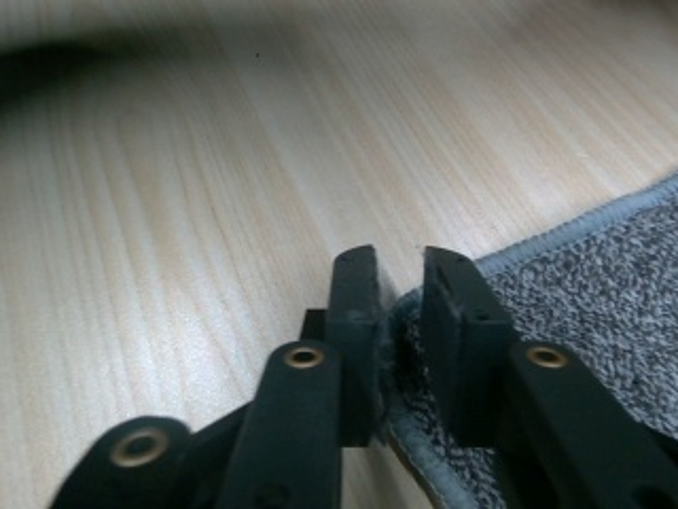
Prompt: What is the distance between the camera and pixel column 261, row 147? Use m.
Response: I'd estimate 0.136 metres.

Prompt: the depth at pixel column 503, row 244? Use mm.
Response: That's 123 millimetres.

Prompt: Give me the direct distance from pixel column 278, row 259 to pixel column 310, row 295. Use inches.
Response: Roughly 0.5 inches in a straight line.

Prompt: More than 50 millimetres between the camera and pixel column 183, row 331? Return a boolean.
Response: true

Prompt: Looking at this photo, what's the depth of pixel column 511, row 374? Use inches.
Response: I'd say 2.6 inches.

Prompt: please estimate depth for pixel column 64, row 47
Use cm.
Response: 15.1 centimetres.

